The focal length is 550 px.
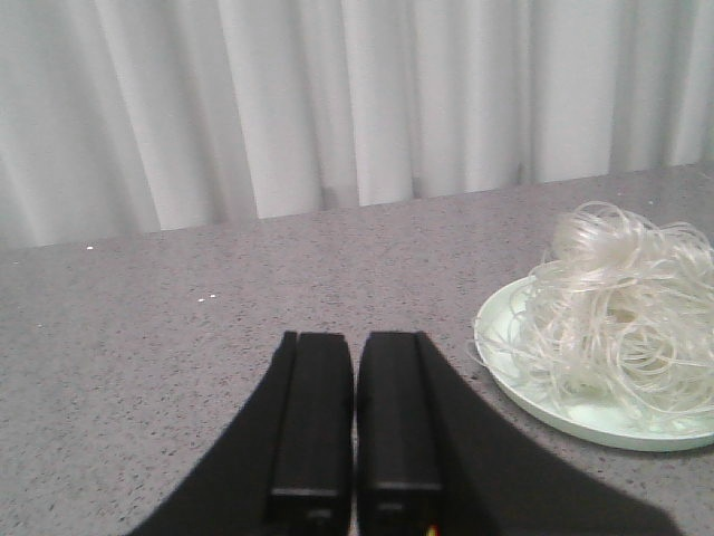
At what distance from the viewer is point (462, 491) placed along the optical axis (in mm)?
69

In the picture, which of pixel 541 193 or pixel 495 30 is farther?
pixel 541 193

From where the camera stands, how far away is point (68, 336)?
0.490 metres

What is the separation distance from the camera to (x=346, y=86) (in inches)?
25.41

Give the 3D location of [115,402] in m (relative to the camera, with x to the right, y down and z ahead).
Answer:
(-0.177, 0.116, 0.404)

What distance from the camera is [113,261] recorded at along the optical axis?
62.2cm

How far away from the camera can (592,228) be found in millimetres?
346

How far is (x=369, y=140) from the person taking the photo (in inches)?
25.70

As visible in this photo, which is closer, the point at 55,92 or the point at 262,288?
the point at 262,288

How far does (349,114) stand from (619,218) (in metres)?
0.380

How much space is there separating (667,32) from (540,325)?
493mm

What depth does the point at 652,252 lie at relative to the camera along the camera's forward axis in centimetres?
34.3

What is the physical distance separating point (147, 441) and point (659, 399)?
1.035 ft

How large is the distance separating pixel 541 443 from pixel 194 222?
50.4 cm

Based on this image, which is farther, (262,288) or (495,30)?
(495,30)

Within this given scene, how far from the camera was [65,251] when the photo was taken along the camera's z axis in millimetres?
662

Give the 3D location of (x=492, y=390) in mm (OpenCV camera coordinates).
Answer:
(91, 99, 370)

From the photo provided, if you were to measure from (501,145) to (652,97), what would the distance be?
197 millimetres

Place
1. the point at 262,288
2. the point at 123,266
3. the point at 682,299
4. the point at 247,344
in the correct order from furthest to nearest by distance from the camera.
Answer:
the point at 123,266
the point at 262,288
the point at 247,344
the point at 682,299

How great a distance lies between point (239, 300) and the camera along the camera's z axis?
20.21 inches

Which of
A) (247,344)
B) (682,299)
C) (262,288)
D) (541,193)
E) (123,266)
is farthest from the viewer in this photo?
(541,193)

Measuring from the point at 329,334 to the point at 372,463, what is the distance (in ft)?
0.127

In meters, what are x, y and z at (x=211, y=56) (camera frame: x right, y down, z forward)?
(-0.166, -0.211, 0.623)
